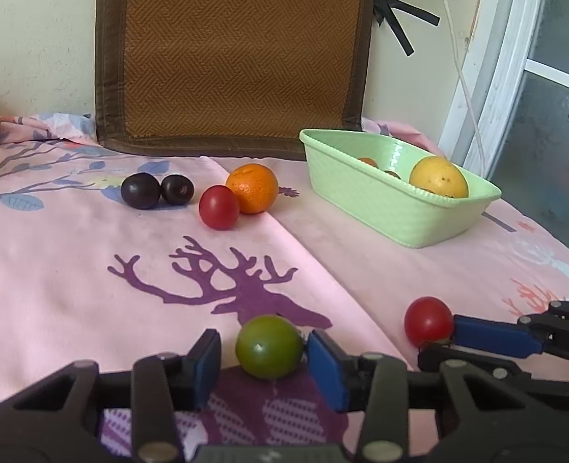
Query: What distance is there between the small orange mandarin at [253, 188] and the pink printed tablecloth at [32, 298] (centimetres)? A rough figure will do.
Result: Close to 17 cm.
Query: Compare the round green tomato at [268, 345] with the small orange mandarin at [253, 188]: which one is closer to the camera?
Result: The round green tomato is nearer.
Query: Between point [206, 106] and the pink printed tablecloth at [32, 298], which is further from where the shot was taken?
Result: I'd go with point [206, 106].
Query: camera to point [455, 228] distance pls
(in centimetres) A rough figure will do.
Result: Roughly 32 cm.
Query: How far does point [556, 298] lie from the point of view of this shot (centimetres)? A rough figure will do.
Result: The camera is 29 cm from point [556, 298].
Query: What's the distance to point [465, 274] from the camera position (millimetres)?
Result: Looks like 287 mm.
